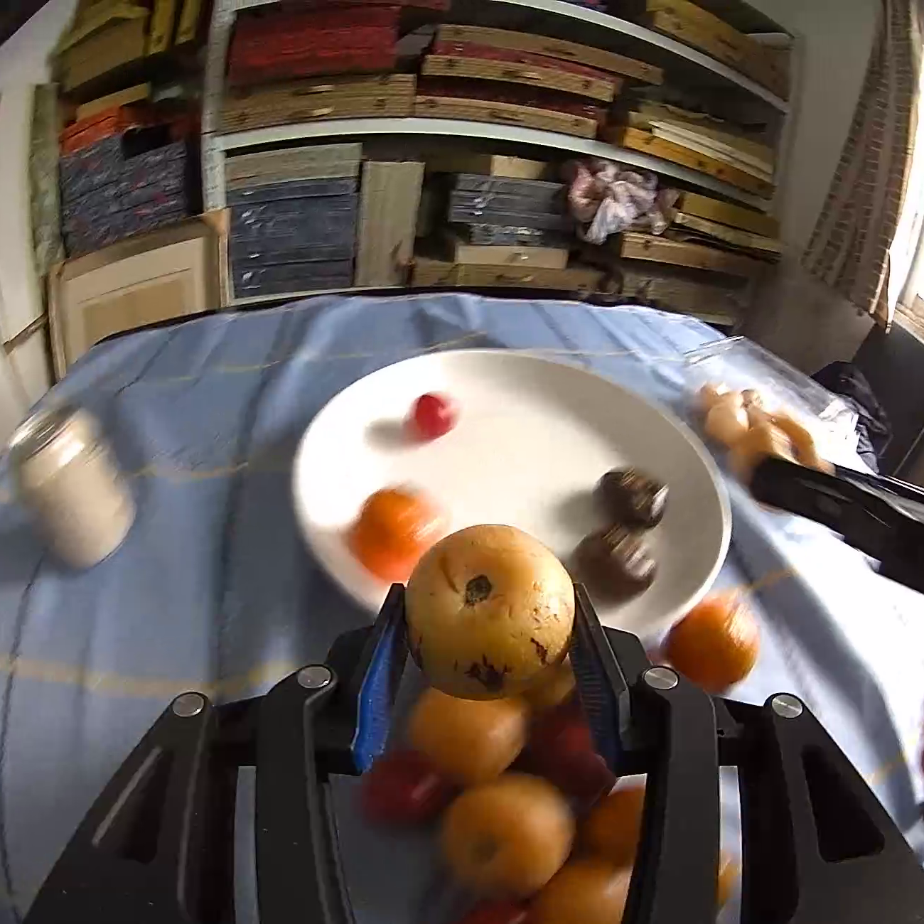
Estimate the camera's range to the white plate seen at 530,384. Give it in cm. About 34.3 centimetres
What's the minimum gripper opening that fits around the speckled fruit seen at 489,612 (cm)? About 4.1 centimetres
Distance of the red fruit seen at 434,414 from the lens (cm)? About 28.6 centimetres
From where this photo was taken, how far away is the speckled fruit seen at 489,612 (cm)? About 9.4 centimetres
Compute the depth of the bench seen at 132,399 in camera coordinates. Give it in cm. About 31.3 centimetres
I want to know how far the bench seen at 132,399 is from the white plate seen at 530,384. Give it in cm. About 37.9 centimetres
